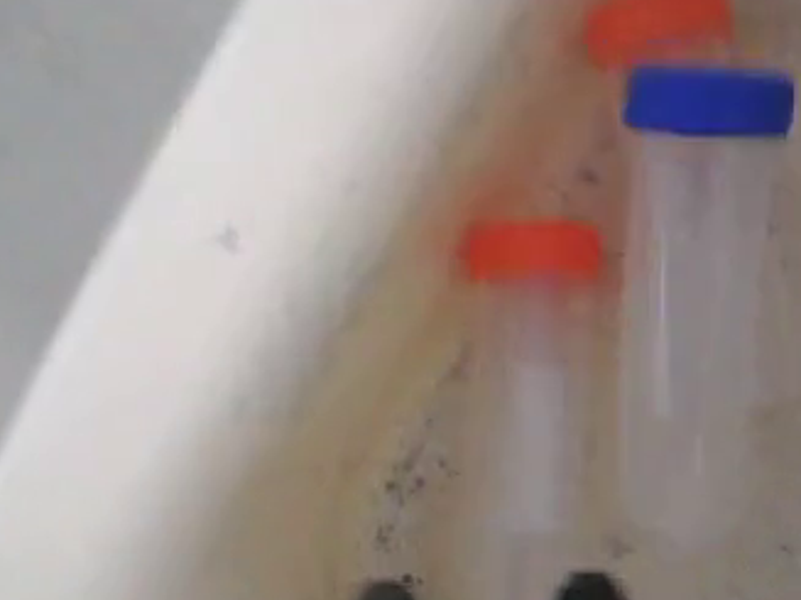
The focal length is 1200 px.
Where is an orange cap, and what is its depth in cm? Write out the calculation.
Location: (682, 11)
Edge pixels: (583, 40), (727, 1)
Span in the image = sqrt((727 - 583)**2 + (40 - 1)**2) = 149 px
True span ~ 3.8 cm
Depth = focal length * true span / span in the image = 1200 * 3.8 / 149 = 30.6 cm
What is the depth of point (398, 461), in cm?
33.1
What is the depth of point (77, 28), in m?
0.379
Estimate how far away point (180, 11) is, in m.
0.368
